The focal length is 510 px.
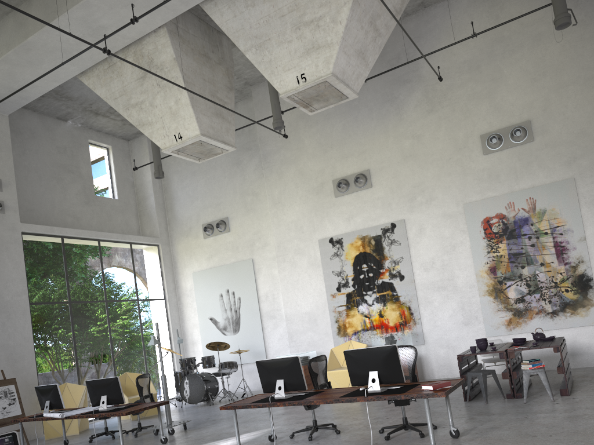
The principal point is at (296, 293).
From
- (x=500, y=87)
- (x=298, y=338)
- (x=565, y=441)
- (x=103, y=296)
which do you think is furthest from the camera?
(x=103, y=296)

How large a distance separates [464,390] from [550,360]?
3.16 metres

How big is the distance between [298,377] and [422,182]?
23.0 ft

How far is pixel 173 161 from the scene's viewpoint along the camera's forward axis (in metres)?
16.5

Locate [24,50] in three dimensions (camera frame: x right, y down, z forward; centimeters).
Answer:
(-535, -477, 1002)

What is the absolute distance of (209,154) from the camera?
11454 millimetres

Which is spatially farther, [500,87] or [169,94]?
[500,87]

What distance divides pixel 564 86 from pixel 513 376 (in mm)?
6341

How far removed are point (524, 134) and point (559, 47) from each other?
1.83m

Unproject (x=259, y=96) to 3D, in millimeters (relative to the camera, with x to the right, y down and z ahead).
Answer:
(-1062, -5507, 14240)

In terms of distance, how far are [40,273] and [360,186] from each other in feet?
79.1

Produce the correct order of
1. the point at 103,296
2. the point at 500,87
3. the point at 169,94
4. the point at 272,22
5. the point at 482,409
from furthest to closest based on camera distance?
the point at 103,296
the point at 500,87
the point at 169,94
the point at 272,22
the point at 482,409

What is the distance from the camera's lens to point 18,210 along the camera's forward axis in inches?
483

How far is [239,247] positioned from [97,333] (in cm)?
1917

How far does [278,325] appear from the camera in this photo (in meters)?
14.6

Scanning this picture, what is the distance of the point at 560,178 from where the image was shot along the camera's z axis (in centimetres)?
1052

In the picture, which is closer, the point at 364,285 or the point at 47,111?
the point at 364,285

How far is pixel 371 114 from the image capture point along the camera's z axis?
1257 centimetres

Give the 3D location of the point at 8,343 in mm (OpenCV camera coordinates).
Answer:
(-6534, 1149, 11559)

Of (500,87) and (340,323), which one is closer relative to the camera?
(500,87)

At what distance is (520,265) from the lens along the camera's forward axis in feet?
35.8

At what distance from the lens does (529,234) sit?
10.8 metres

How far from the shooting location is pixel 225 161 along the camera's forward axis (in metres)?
15.4
